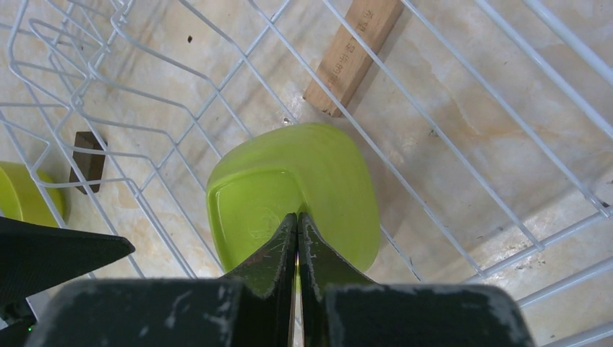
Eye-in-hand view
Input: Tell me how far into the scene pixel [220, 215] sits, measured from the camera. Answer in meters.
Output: Approx. 0.168 m
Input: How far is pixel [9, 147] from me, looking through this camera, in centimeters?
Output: Approx. 40.6 cm
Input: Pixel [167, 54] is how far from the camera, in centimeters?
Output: Approx. 26.6 cm
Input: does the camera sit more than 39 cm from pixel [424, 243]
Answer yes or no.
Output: No
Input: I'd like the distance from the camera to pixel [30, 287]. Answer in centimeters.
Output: Approx. 15.7 cm
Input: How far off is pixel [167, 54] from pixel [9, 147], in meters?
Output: Approx. 0.312 m
